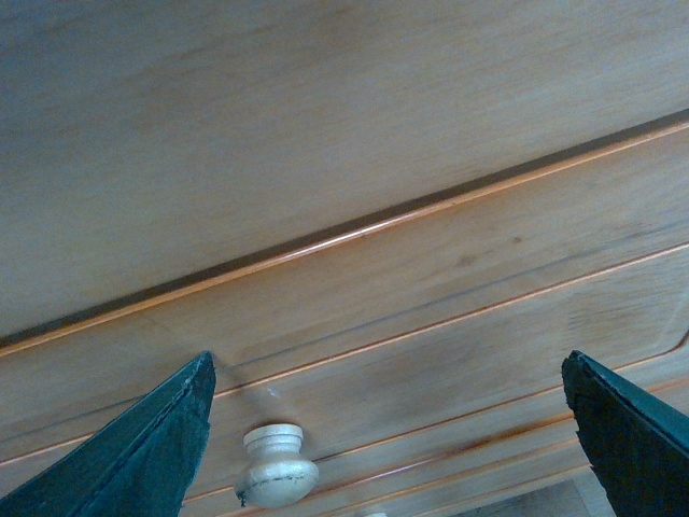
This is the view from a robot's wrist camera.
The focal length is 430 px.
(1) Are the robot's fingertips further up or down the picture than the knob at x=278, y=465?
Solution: up
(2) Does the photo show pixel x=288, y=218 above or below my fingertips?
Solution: above
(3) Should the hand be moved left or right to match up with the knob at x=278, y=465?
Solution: left
